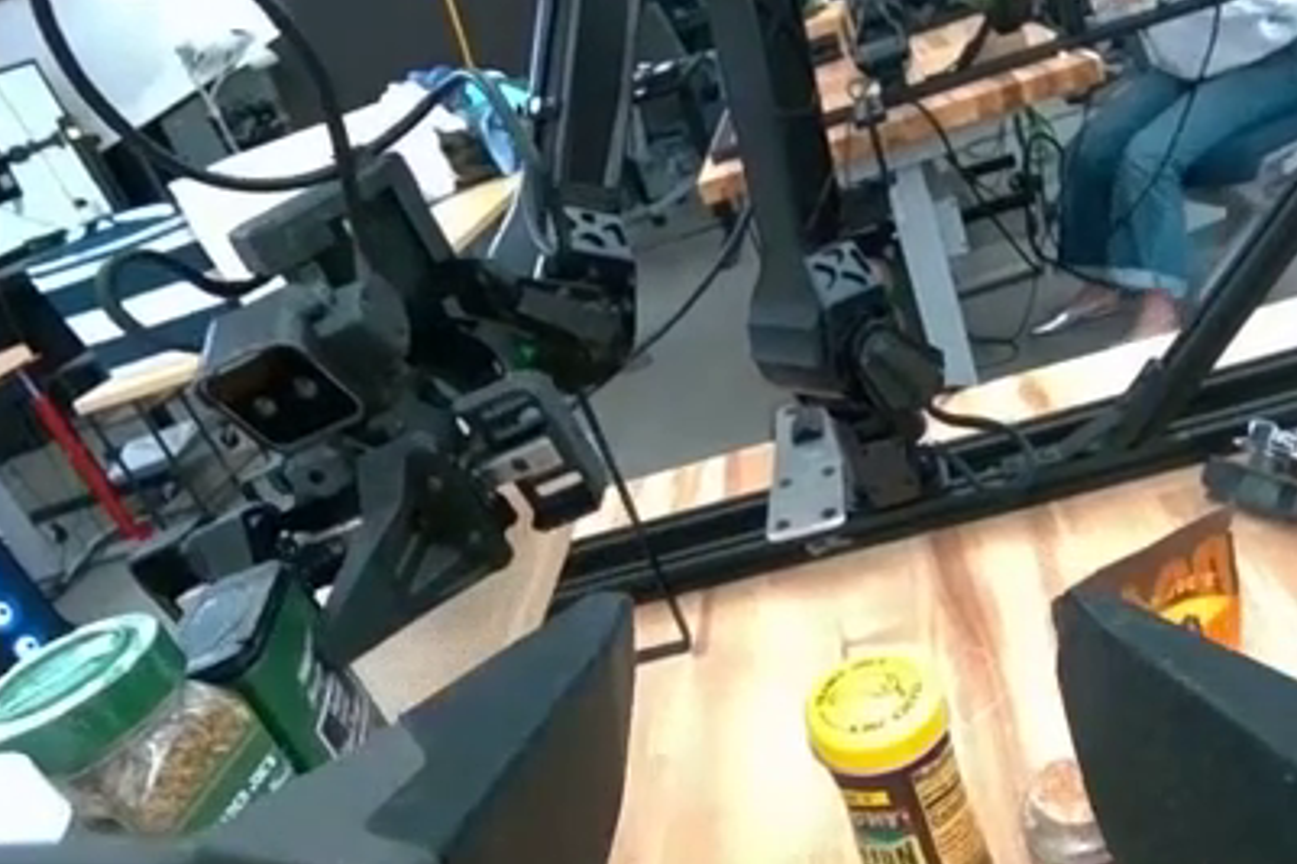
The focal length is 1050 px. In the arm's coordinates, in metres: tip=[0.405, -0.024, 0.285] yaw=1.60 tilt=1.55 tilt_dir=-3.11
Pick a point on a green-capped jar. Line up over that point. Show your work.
Green-capped jar: pixel (160, 752)
Where the gripper would land: below the image
Gap right in the image ≈ -0.165 m
Gap up in the image ≈ 0.097 m
Image right, in the arm's axes = (cos(yaw), sin(yaw)) = (cos(1.60), sin(1.60)) = (-0.029, 1.000)
Image up, in the arm's axes = (-sin(yaw), cos(yaw)) = (-1.000, -0.029)
Move = gap right × image right + gap up × image up = -0.165 × (-0.029, 1.000) + 0.097 × (-1.000, -0.029) = (-0.092, -0.168) m
Goal = tip + move = (0.405, -0.024) + (-0.092, -0.168) = (0.313, -0.192) m
Length of the move = √((-0.092)² + (-0.168)²) = 0.192 m
Lined up before moving (within 0.02 m)? 0.192 ≥ 0.02, so no
